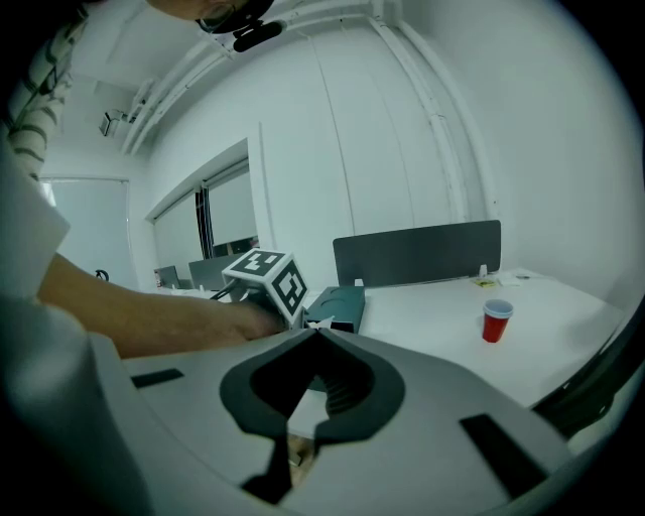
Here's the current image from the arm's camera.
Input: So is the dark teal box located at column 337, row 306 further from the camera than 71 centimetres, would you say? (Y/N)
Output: N
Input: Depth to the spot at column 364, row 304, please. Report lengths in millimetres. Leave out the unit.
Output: 537
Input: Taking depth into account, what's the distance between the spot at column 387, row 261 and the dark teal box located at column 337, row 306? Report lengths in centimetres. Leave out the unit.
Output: 33.3
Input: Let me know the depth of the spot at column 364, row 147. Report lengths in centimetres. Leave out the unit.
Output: 67.5
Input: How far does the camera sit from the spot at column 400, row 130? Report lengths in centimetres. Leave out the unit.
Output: 61.0
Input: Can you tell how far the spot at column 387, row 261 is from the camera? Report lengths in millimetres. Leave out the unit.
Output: 631
